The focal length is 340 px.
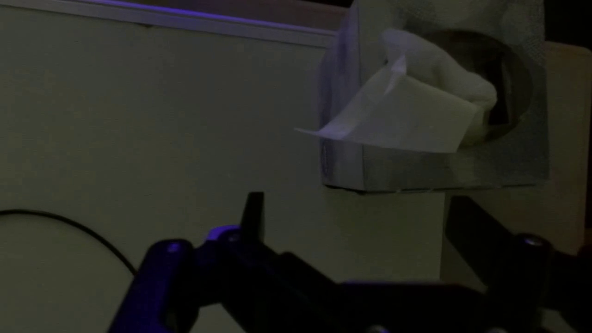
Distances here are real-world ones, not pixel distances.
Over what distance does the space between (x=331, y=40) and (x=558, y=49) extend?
10.35 inches

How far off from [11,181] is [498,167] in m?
0.367

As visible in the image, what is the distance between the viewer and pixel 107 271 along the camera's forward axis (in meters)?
0.293

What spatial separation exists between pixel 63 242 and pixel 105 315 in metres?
0.072

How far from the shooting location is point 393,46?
0.594 feet

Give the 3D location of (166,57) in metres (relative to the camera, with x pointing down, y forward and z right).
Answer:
(-0.100, 0.304, -0.117)

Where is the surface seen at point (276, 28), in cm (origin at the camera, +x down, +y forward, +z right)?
(-13.1, 31.8, -2.0)

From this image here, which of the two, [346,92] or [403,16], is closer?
[403,16]

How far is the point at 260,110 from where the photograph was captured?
0.315 meters

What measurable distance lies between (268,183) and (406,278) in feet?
0.534

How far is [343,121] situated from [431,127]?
0.043m

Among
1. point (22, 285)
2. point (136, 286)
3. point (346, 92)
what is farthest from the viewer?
point (22, 285)

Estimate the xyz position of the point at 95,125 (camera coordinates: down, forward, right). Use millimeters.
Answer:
(-37, 294, -176)

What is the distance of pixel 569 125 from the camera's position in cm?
37.5

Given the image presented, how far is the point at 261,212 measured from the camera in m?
0.135

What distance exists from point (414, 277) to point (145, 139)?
0.282 metres

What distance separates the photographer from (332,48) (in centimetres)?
26.5

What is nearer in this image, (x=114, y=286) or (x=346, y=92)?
(x=346, y=92)

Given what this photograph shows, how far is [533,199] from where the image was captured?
1.205 feet

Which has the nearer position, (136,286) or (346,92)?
(136,286)

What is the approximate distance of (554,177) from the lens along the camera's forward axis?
0.371m

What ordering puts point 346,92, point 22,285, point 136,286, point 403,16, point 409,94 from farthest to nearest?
point 22,285 → point 346,92 → point 403,16 → point 409,94 → point 136,286

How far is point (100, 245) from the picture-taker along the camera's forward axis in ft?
0.959
